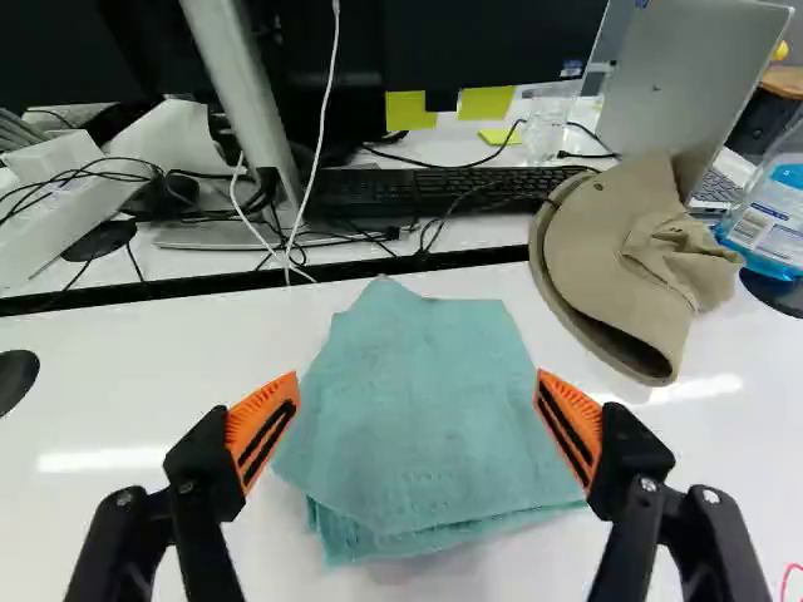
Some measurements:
The estimated width of the folded green towel is 8.2 in.
The camera sees the tan cap at a depth of 12.4 in.
Comparing the white table with the keyboard, the object at greater depth is the keyboard.
